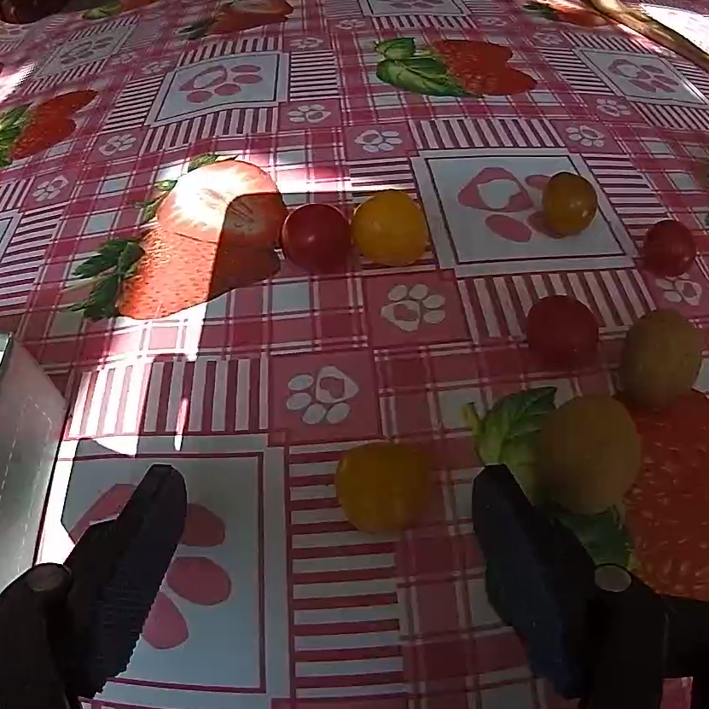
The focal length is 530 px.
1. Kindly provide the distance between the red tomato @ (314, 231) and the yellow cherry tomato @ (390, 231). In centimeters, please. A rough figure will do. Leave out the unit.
2
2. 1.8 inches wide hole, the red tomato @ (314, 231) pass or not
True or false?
True
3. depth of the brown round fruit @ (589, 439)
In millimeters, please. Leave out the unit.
106
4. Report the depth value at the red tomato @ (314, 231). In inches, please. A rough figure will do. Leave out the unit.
6
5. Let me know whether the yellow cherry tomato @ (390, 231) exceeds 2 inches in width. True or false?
False
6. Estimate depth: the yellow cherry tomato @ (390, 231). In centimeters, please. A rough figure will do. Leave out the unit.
16
